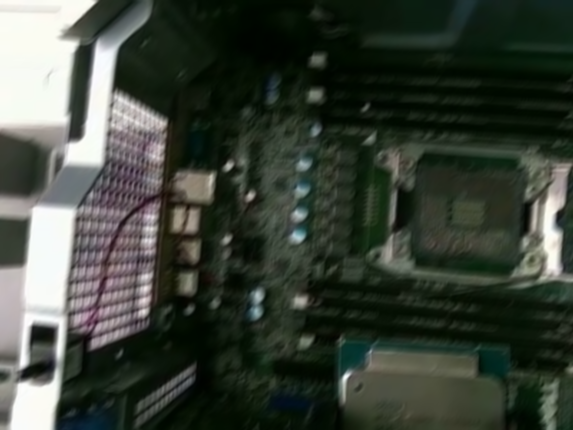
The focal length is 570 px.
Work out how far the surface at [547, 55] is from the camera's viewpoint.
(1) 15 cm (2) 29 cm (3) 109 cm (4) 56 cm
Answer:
2
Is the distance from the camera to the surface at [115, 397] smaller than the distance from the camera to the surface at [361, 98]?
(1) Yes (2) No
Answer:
1
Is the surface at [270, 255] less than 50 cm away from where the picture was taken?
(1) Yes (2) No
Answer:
1
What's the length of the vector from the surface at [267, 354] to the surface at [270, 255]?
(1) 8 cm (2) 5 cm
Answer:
2
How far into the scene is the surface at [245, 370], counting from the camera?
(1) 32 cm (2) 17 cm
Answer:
1
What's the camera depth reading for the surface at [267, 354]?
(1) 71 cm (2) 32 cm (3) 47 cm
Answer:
2
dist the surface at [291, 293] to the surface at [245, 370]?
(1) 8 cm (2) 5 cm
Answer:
2
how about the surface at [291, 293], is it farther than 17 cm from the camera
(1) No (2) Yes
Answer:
2
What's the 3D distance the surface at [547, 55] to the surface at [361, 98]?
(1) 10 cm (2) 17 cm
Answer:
1
